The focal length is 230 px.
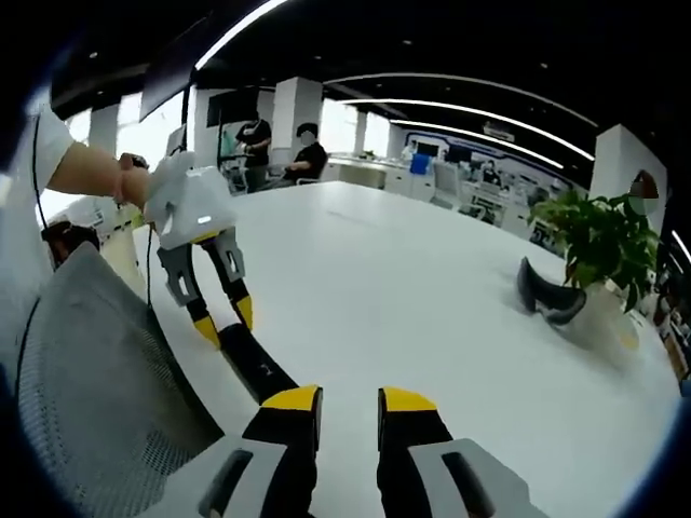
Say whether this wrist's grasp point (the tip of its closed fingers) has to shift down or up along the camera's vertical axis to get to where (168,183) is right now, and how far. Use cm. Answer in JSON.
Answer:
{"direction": "up", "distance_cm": 12.3}

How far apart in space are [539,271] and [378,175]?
298.6 centimetres

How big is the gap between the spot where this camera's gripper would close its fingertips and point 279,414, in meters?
0.064

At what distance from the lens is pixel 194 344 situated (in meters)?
0.225

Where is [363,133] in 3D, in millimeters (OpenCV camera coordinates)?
(404, -3593, 4852)

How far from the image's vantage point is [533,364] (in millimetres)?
231

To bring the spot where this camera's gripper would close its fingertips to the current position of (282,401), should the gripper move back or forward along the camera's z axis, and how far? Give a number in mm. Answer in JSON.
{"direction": "back", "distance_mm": 43}

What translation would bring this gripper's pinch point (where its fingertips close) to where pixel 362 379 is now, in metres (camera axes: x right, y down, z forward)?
(0.004, 0.052, 0.093)

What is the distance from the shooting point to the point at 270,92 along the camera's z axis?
3.227 m

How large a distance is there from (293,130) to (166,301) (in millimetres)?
3917

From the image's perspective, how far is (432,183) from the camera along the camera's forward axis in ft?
7.706

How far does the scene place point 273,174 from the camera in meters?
2.603

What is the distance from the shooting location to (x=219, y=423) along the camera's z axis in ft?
0.502

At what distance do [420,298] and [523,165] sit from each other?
234.69 inches

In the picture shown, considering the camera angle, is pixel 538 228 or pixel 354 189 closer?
pixel 354 189

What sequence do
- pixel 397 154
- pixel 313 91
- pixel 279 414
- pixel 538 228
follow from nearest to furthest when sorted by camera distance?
1. pixel 279 414
2. pixel 538 228
3. pixel 313 91
4. pixel 397 154

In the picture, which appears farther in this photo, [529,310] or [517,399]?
[529,310]

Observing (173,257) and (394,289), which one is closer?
(173,257)

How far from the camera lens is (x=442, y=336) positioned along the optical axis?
0.284m

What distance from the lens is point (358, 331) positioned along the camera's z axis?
0.281m

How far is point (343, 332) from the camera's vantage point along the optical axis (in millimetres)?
278

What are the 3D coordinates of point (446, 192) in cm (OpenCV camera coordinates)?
(97.2, -82.6, 196.6)

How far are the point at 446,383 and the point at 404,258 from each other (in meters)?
0.303

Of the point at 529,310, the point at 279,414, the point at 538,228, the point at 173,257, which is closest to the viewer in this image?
the point at 279,414

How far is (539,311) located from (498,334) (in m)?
0.166

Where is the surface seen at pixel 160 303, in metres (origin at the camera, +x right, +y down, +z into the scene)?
(-0.298, 0.043, 0.270)

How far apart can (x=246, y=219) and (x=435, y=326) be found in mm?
577
